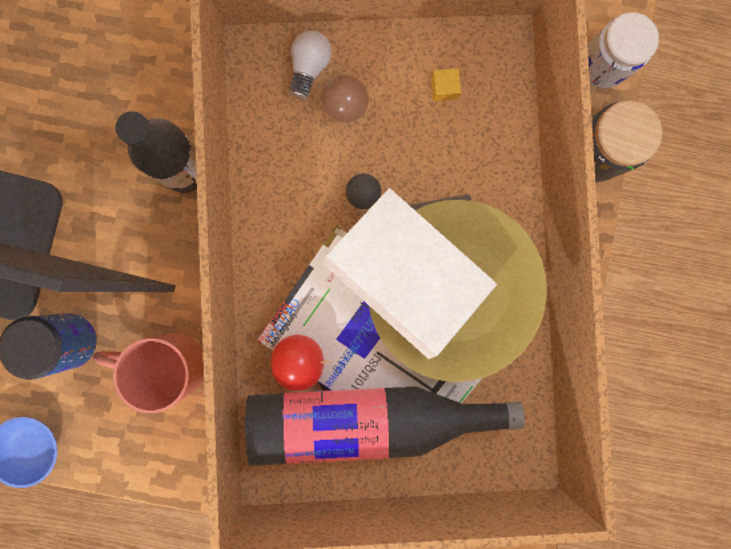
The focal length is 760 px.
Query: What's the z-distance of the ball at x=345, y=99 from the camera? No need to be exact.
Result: 873 mm
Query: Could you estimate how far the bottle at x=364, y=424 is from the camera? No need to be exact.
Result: 804 mm
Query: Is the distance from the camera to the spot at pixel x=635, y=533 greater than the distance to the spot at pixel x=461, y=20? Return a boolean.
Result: true
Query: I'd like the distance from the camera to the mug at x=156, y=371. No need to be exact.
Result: 913 mm
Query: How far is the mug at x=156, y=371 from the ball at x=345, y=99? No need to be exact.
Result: 393 mm
